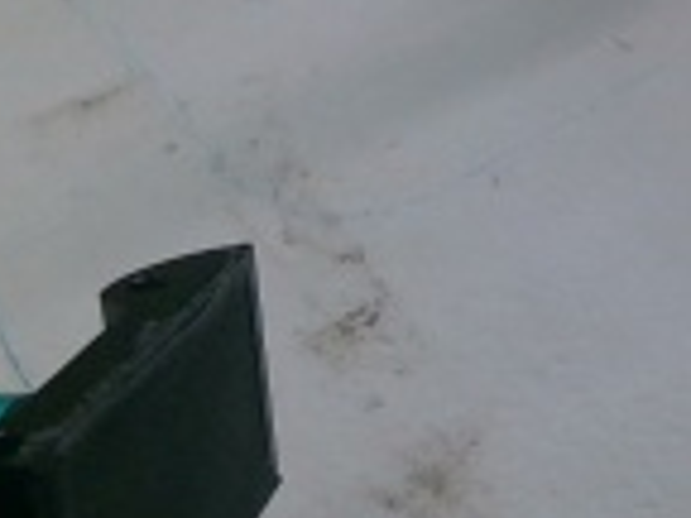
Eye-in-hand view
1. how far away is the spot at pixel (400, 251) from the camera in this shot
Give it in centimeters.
20.2 centimeters
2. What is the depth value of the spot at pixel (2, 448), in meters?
0.073 meters
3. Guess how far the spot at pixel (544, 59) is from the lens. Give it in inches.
9.3 inches
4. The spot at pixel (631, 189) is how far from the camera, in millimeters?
202 millimeters
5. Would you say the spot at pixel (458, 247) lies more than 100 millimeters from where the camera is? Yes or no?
Yes
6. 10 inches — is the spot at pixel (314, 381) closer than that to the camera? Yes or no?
Yes
